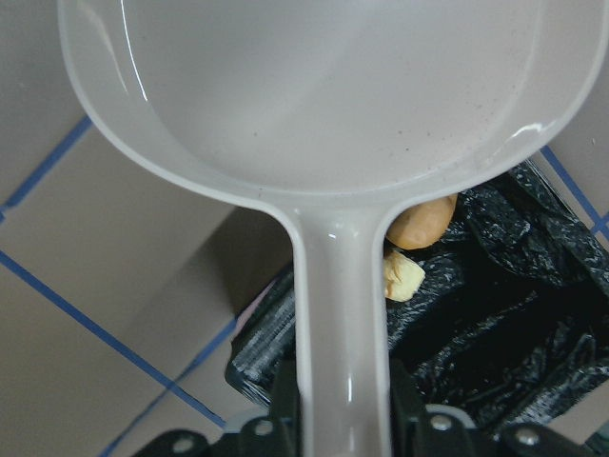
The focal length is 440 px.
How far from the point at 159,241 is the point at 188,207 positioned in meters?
0.046

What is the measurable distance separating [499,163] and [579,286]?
373 millimetres

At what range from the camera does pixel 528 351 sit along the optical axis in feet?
1.527

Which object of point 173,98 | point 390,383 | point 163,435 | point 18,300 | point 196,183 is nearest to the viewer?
point 163,435

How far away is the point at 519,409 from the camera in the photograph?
463 mm

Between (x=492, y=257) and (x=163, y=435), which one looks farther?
(x=492, y=257)

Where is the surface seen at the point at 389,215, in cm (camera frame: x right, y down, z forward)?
(2.7, -0.3, 15.1)

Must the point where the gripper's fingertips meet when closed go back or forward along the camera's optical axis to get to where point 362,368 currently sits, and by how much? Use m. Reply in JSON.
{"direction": "back", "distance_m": 0.020}

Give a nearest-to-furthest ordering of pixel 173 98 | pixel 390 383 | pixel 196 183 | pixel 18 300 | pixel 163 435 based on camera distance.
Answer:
pixel 163 435 < pixel 390 383 < pixel 196 183 < pixel 173 98 < pixel 18 300

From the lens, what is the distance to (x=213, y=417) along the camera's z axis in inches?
19.56

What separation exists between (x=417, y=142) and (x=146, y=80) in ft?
0.413

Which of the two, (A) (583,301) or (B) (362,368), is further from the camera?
(A) (583,301)

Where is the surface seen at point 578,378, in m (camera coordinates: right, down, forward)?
(0.282, 0.161, 0.461)

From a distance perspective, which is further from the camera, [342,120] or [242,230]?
[242,230]

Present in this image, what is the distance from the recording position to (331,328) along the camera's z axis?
14.4cm

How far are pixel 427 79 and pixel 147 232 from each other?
334 millimetres

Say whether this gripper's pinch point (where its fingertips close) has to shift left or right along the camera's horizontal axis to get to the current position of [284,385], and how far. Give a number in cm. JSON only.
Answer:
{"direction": "left", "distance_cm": 1.9}

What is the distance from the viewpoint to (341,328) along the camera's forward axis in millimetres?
144

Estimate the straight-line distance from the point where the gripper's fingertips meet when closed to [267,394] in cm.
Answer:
29.4

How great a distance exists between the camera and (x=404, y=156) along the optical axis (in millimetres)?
197

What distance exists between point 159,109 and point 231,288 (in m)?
0.294

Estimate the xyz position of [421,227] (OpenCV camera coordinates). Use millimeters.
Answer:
(102, 1, 406)

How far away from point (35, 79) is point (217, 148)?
0.991ft

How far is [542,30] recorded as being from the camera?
0.191m

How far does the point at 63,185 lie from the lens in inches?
16.63

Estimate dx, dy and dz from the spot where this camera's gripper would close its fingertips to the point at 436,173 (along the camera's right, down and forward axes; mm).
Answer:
(44, -82, 30)

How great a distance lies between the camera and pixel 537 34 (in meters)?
0.193
